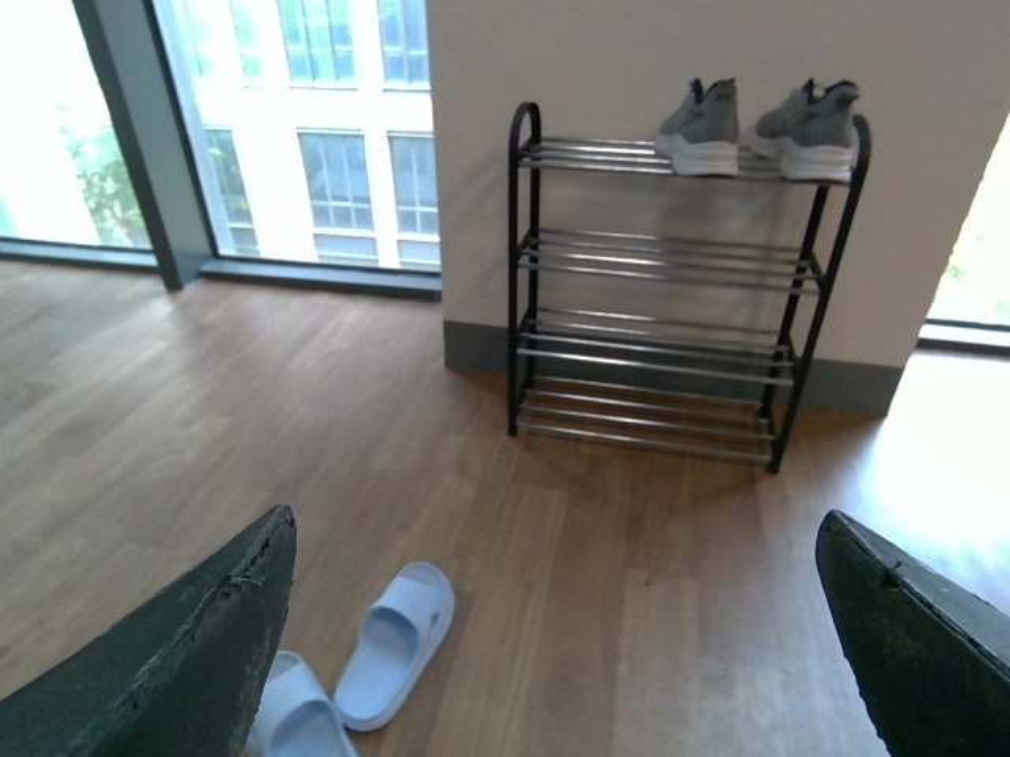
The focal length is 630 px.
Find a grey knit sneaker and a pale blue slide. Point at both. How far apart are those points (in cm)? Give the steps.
Grey knit sneaker: pixel (699, 137), depth ≈ 80.2 cm
Pale blue slide: pixel (404, 626), depth ≈ 71.4 cm
Difference in the image plane ≈ 69.6 cm
Depth difference = 80.2 - 71.4 = 8.8 cm
Total distance = √(difference in the image plane² + depth difference²) = √(69.6² + 8.8²) = 70.2 cm
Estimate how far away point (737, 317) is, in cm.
112.6
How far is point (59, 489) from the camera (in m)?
0.96
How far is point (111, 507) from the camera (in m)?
0.93
